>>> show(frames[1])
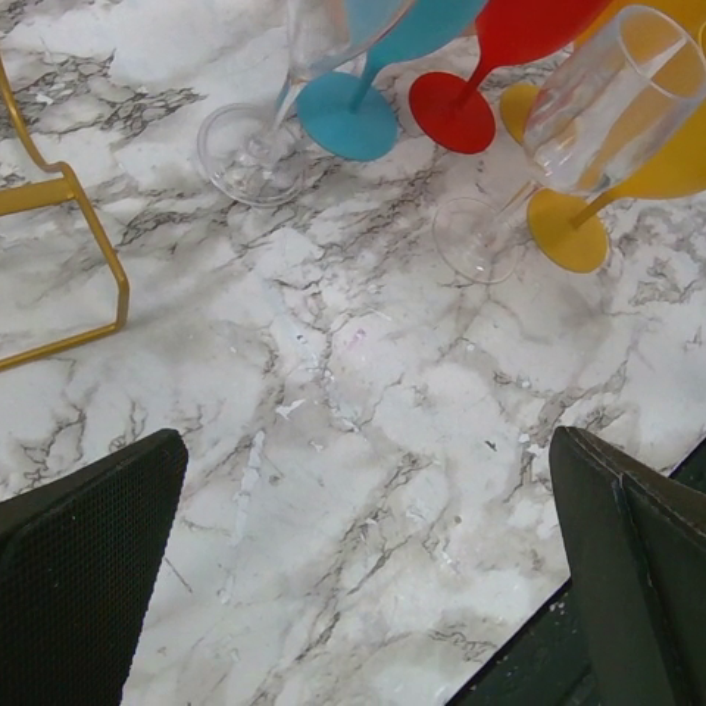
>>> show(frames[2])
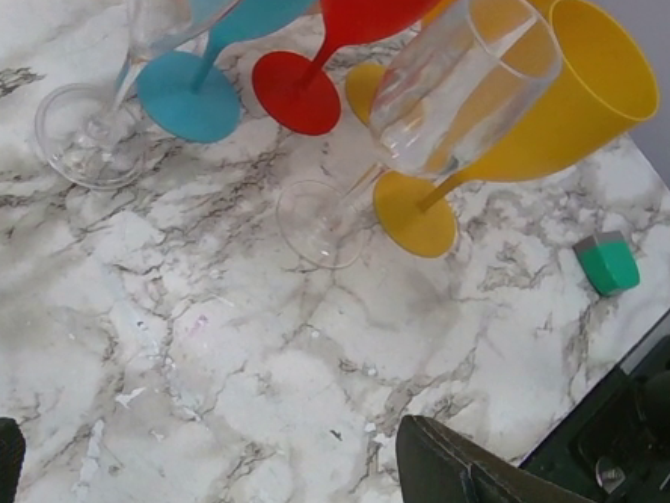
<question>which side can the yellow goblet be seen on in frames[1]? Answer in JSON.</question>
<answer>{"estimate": "right"}</answer>
